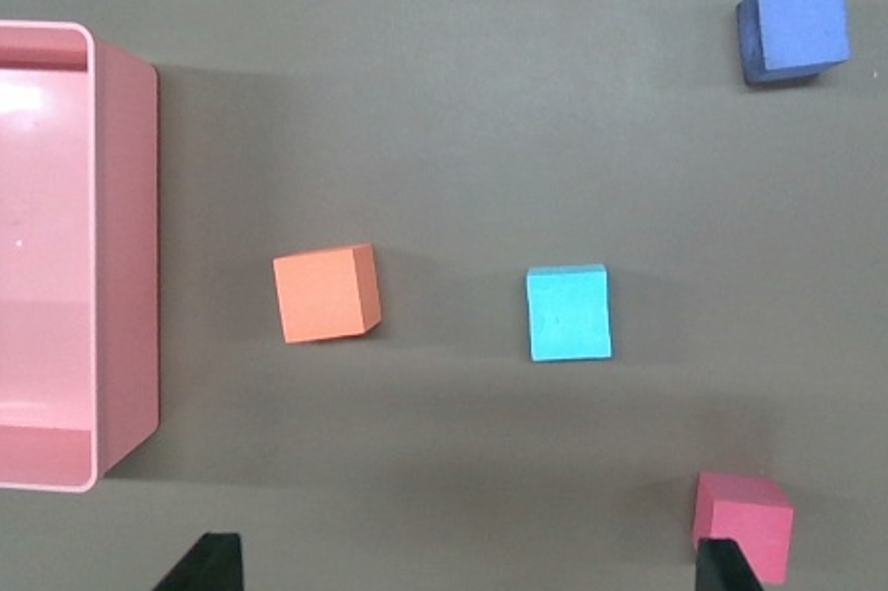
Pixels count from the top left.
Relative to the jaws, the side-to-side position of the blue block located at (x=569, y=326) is 44 mm to the right.
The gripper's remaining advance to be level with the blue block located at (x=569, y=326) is 385 mm.
